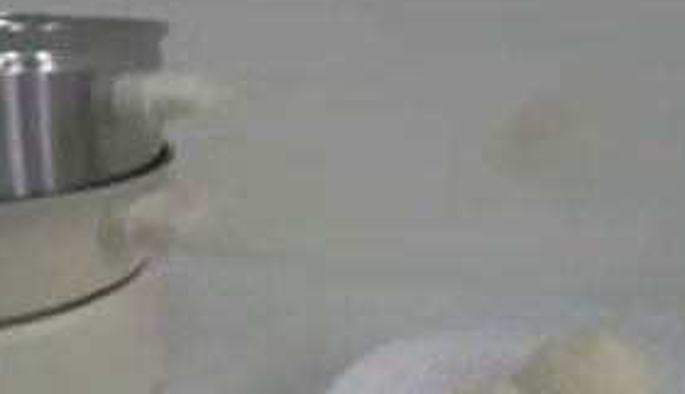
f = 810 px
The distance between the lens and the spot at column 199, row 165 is 74.6 centimetres.
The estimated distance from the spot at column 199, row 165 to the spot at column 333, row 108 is 13.4 centimetres.
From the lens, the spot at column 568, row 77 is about 70.2 centimetres away.
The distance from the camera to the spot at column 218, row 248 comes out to 75.6 centimetres.
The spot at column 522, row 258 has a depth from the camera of 72.8 centimetres.
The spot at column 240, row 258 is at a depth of 75.5 centimetres.
